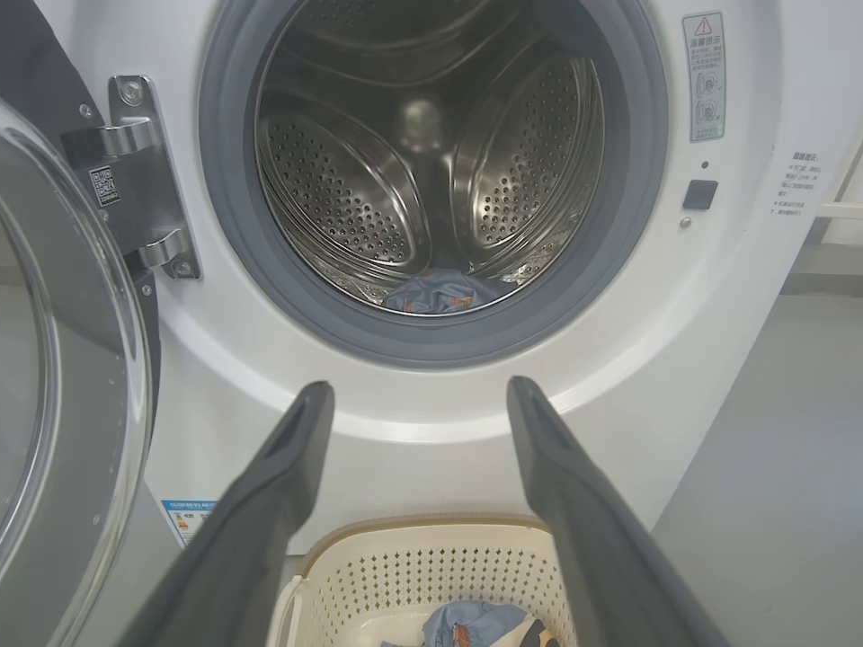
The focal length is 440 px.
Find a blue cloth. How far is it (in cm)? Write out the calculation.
Pixel: (486, 618)
Opposite edges: (424, 624), (520, 624)
Apparent span = 520 − 424 = 96 px
Real span ≈ 9.7 cm
Distance = focal length × real span / apparent span = 440 × 9.7 / 96 = 44.5 cm
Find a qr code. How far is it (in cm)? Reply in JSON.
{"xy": [102, 173], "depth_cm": 23.6}
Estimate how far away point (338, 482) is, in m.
0.436
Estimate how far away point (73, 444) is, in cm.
20.3
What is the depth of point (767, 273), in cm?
34.6
